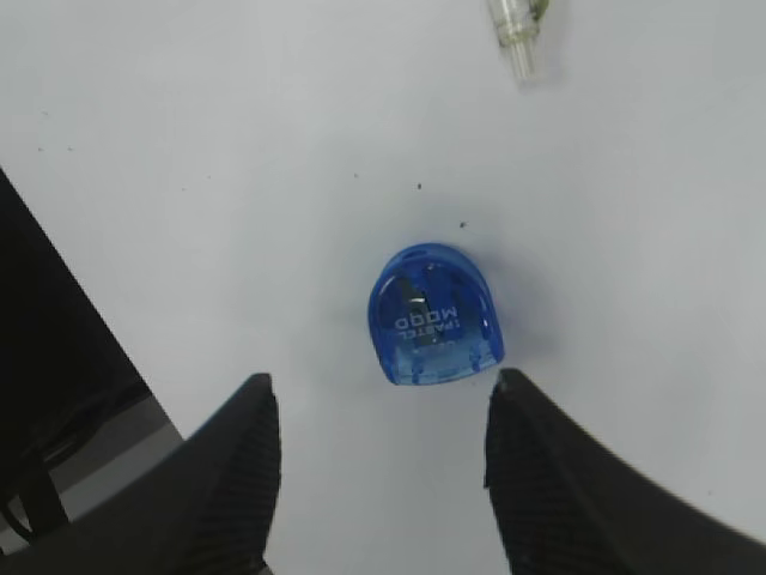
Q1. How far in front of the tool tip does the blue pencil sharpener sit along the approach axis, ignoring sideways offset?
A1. About 4.4 cm.

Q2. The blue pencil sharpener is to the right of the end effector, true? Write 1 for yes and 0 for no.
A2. 1

